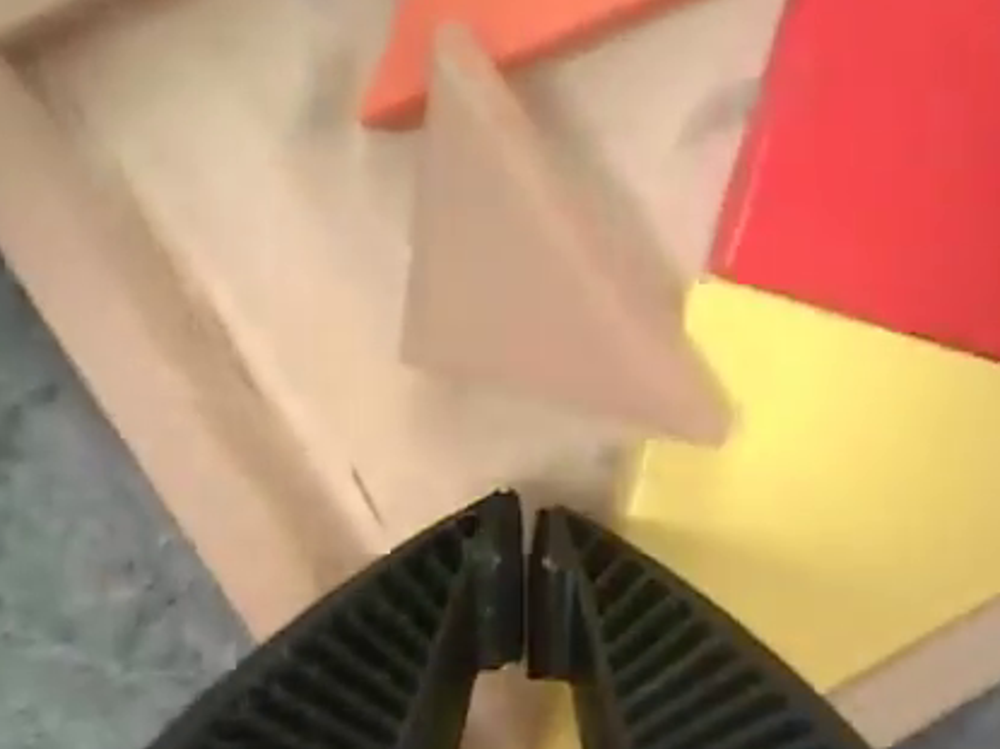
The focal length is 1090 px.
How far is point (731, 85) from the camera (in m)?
0.121
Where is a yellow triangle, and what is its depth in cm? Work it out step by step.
Location: (921, 480)
Endpoints: (876, 665), (971, 354)
Size in pixels = √((971 − 876)² + (665 − 354)²) = 325 px
Actual size ≈ 3.9 cm
Distance = focal length × actual size / size in pixels = 1090 × 3.9 / 325 = 13.1 cm
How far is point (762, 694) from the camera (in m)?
0.093
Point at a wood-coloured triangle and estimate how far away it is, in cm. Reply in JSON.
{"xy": [509, 256], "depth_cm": 12.1}
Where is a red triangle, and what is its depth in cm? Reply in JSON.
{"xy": [972, 145], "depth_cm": 11.9}
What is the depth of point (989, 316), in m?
0.123
